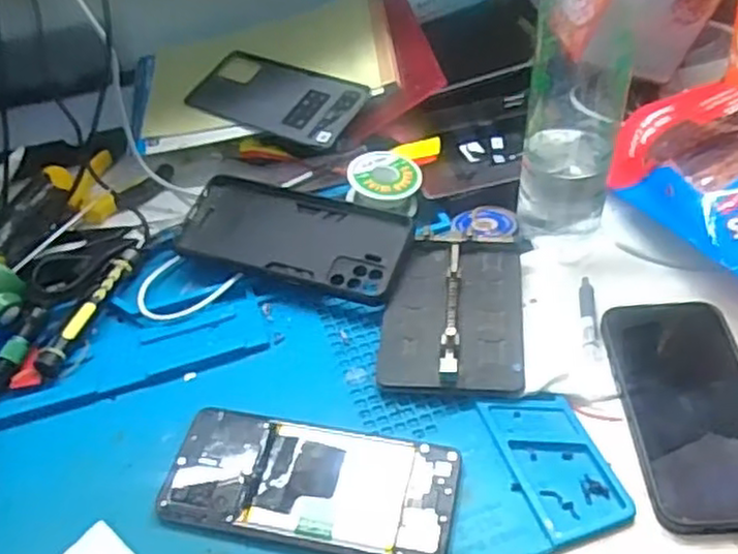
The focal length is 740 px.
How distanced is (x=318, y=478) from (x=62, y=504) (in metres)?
0.14

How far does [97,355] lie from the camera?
0.48m

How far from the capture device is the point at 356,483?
0.40 meters

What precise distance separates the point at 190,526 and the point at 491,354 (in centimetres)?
20.0

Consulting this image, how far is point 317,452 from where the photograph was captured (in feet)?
1.36

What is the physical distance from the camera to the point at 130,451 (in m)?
0.43

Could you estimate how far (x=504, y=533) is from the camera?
0.38 meters

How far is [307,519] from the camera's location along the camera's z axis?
0.39 meters

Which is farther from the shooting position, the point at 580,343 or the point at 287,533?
the point at 580,343

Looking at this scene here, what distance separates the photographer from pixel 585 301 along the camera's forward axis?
494mm

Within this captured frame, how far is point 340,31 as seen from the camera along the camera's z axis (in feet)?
2.12

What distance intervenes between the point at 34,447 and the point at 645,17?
53.8 centimetres

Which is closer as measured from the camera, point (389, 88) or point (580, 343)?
point (580, 343)

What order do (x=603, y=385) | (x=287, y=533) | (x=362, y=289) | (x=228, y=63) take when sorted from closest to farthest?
(x=287, y=533) < (x=603, y=385) < (x=362, y=289) < (x=228, y=63)

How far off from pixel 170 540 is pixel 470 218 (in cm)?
30.2

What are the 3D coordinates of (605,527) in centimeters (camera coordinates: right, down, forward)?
(12.2, 13.0, 38.4)

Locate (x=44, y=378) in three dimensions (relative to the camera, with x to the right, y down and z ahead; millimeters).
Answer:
(-204, 64, 467)

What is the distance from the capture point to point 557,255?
0.53 metres

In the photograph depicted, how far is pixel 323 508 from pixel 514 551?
0.332 feet

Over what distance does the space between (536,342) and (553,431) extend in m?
0.06

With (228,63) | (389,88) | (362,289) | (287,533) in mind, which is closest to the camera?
(287,533)

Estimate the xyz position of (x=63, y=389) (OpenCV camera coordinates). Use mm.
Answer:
(-190, 70, 462)

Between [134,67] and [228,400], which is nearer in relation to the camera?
[228,400]
